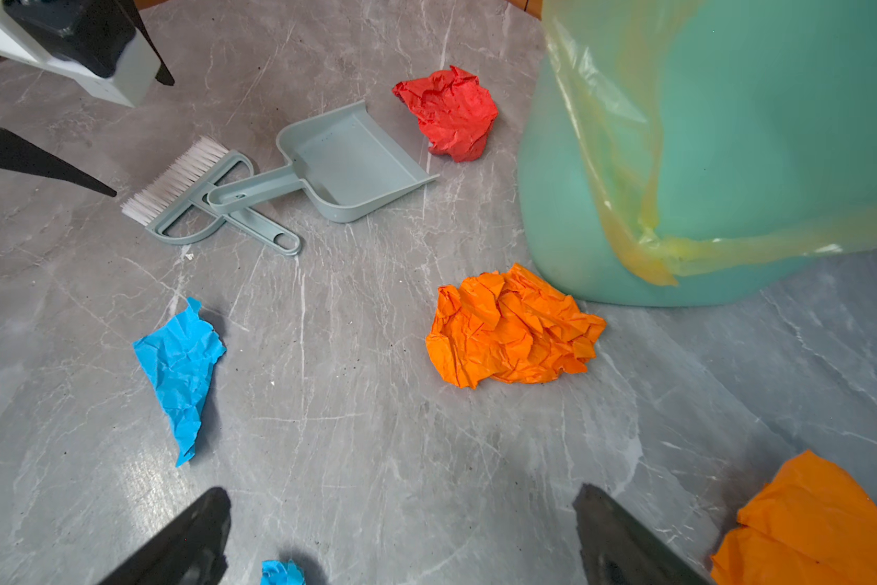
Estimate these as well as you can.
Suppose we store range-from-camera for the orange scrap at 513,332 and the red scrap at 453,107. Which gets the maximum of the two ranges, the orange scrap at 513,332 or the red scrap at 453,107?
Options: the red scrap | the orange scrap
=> the red scrap
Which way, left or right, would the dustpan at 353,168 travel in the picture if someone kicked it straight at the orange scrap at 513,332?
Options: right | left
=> right
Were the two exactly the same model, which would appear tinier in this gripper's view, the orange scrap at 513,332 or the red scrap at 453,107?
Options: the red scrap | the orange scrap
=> the red scrap
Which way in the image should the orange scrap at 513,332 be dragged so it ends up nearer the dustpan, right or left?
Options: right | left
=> left
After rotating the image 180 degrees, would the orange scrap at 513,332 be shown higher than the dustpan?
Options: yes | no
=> yes
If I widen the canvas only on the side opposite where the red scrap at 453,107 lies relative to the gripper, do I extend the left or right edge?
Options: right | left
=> left
